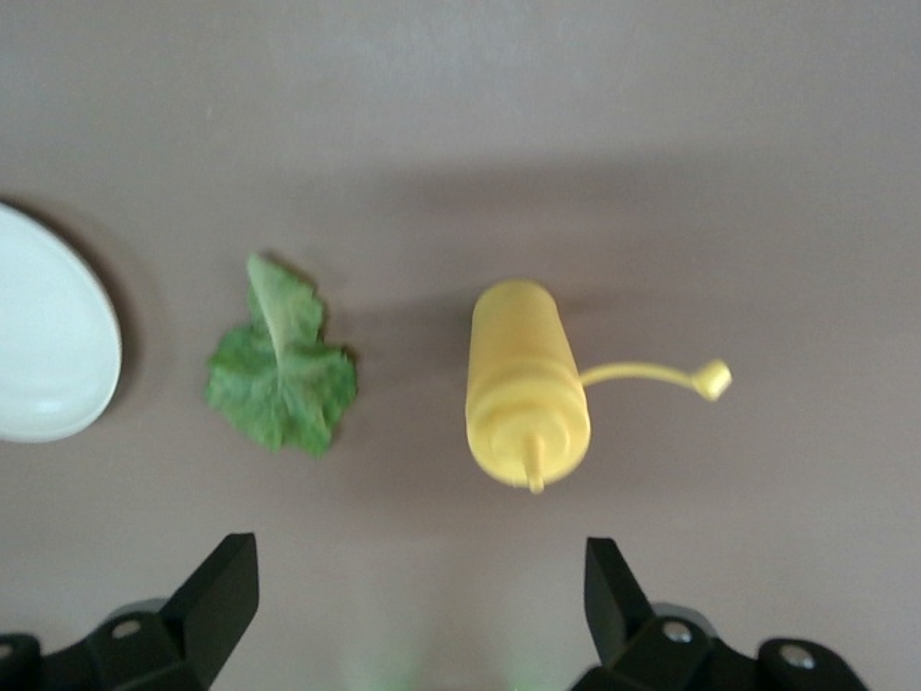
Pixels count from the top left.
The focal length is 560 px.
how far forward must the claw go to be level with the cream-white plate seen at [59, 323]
The cream-white plate seen at [59, 323] is 284 mm ahead.
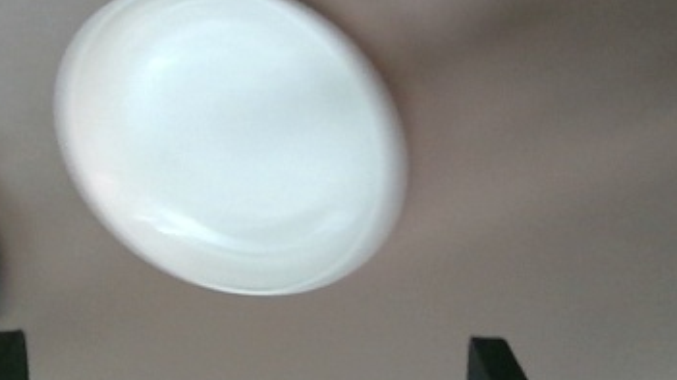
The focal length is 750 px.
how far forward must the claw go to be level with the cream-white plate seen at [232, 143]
The cream-white plate seen at [232, 143] is 277 mm ahead.
